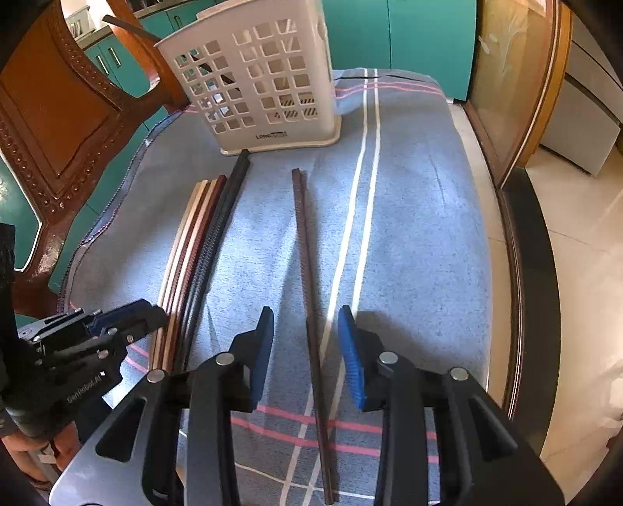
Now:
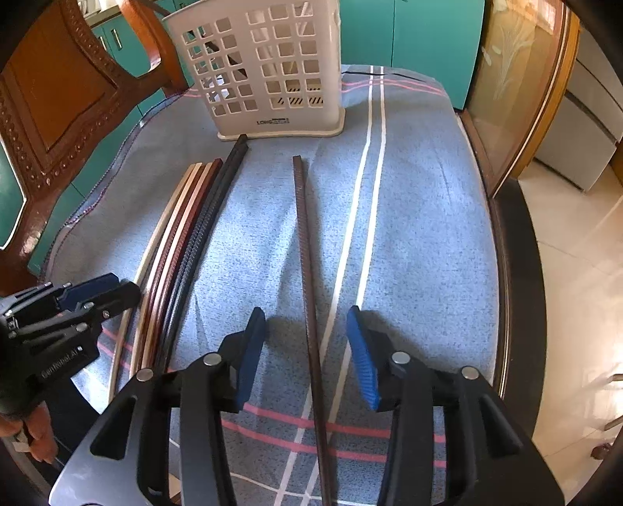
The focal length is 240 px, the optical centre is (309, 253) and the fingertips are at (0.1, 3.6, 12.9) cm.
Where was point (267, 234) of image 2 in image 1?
[271, 247]
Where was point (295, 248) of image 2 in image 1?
[296, 258]
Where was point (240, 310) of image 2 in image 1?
[248, 318]
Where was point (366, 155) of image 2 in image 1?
[361, 164]
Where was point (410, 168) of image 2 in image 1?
[404, 174]
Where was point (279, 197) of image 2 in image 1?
[281, 210]
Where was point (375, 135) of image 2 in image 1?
[370, 142]
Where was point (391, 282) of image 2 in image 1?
[385, 284]
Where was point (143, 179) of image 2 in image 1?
[152, 197]
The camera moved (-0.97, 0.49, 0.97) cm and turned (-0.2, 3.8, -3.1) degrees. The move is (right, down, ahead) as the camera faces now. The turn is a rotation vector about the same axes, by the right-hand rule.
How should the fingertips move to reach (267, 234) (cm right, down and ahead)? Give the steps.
In image 1: (271, 247)
Lens distortion: small
With the camera's turn undone = (271, 247) rotated by (0.2, -3.8, 3.1) degrees = (255, 244)
Disparity in x = 255 - 267 = -12 px
Pixels from centre = 255 - 309 = -54 px
Depth = (focal length * move right - pixels from centre * move ahead) / disparity = (240 * (-0.97) - (-54) * 0.97) / (-12) = (-232.8 - (-52.38)) / (-12) = -180.42 / (-12) = 15.0 cm
Right of the camera = (x - centre x) * depth / focal length = (267 - 309) * 15.0 / 240 = -2.6 cm
Down from the camera = (y - centre y) * depth / focal length = (234 - 253) * 15.0 / 240 = -1.2 cm
Offset = (right, down, depth) - fingertips = (-2.6, -1.2, 15.0) - (0.1, 3.6, 12.9) = (-2.7, -4.8, 2.1) cm
Would closing now pinch that exact spot? no
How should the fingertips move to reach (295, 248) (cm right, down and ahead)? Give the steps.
In image 1: (296, 258)
Lens distortion: small
With the camera's turn undone = (296, 258) rotated by (0.2, -3.8, 3.1) degrees = (280, 256)
Disparity in x = 280 - 295 = -15 px
Pixels from centre = 280 - 309 = -29 px
Depth = (focal length * move right - pixels from centre * move ahead) / disparity = (240 * (-0.97) - (-29) * 0.97) / (-15) = (-232.8 - (-28.13)) / (-15) = -204.67 / (-15) = 13.6 cm
Right of the camera = (x - centre x) * depth / focal length = (295 - 309) * 13.6 / 240 = -0.8 cm
Down from the camera = (y - centre y) * depth / focal length = (248 - 253) * 13.6 / 240 = -0.3 cm
Offset = (right, down, depth) - fingertips = (-0.8, -0.3, 13.6) - (0.1, 3.6, 12.9) = (-0.9, -3.9, 0.7) cm
Would closing now pinch that exact spot? no
